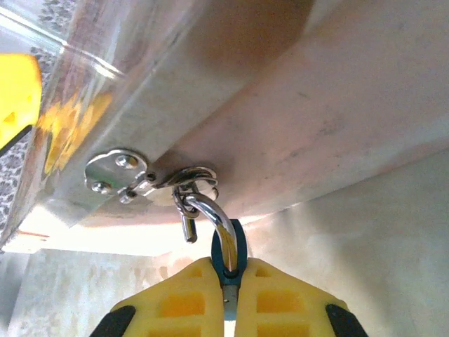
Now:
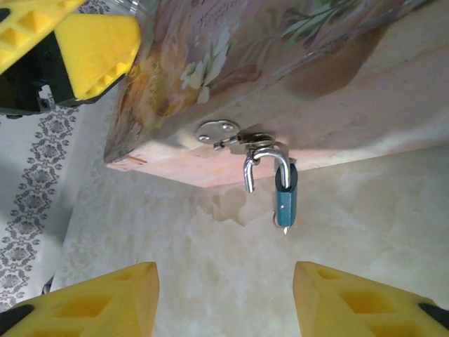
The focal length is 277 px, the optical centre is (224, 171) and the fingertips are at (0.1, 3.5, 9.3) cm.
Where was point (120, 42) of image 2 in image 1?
[13, 84]
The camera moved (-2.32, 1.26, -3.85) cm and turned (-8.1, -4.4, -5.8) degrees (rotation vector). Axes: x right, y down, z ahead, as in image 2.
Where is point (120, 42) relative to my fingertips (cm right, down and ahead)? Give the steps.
In image 1: (13, 84)
Lens distortion: small
With the camera's turn undone = (13, 84) rotated by (8.1, 4.4, 5.8) degrees = (45, 24)
Disparity in x = 45 - 120 = -75 px
Pixels from centre = 45 - 224 = -179 px
Depth = (focal length * move right - pixels from centre * move ahead) / disparity = (277 * (-2.32) - (-179) * (-3.85)) / (-75) = (-642.64 - 689.15) / (-75) = -1331.79 / (-75) = 17.8 cm
Right of the camera = (x - centre x) * depth / focal length = (120 - 224) * 17.8 / 277 = -6.7 cm
Down from the camera = (y - centre y) * depth / focal length = (42 - 171) * 17.8 / 277 = -8.3 cm
Offset = (right, down, depth) - fingertips = (-6.7, -8.3, 17.8) - (0.1, 3.5, 9.3) = (-6.8, -11.8, 8.5) cm
Is that point where the fingertips would close? no
